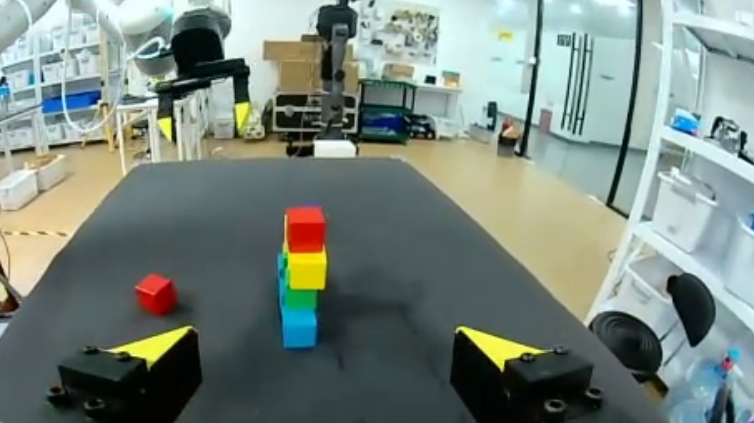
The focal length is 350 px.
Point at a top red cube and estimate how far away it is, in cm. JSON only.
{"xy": [303, 220], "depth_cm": 29.7}
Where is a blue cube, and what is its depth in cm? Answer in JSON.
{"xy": [300, 322], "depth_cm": 30.6}
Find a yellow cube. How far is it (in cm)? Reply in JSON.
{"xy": [307, 267], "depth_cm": 29.4}
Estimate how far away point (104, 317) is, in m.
0.310
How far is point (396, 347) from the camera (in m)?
0.321
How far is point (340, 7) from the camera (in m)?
2.364
